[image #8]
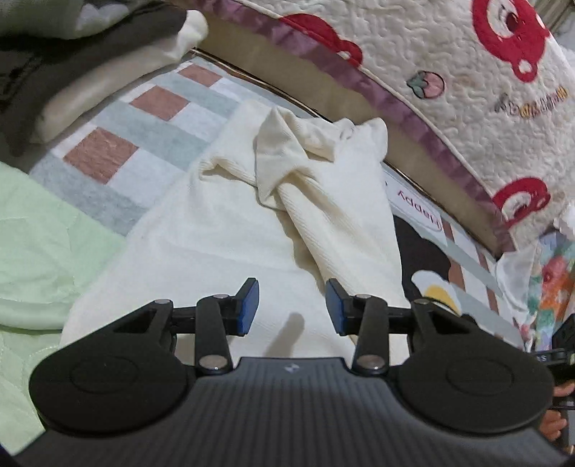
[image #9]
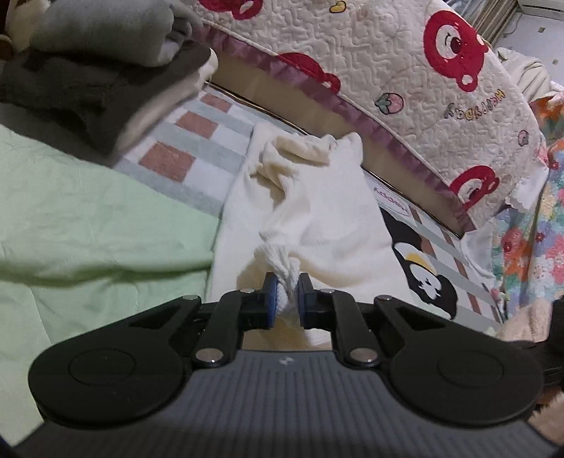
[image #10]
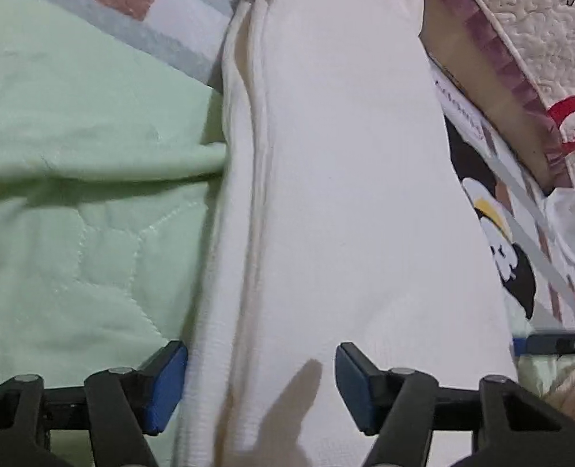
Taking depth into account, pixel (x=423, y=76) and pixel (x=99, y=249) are 43.2 cm apart.
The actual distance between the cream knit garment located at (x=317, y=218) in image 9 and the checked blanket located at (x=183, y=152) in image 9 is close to 22.4 cm.
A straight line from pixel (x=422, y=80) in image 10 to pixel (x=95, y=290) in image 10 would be 42.3 cm long.
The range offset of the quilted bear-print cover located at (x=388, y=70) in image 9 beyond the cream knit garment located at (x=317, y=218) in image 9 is 19.2 cm.
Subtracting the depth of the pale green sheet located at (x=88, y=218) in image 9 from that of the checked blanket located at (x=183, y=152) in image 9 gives 17.2 cm.
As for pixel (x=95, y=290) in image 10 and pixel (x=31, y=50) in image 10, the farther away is pixel (x=31, y=50) in image 10.
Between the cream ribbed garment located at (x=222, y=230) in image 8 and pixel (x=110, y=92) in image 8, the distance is 25.0 cm.
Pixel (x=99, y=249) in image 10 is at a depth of 15.9 cm.
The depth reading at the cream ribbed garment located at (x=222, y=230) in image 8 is 25.8 cm.
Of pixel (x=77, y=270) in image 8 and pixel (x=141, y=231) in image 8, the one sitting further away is pixel (x=141, y=231) in image 8.
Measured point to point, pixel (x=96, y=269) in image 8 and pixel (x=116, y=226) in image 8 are 5.1 cm apart.
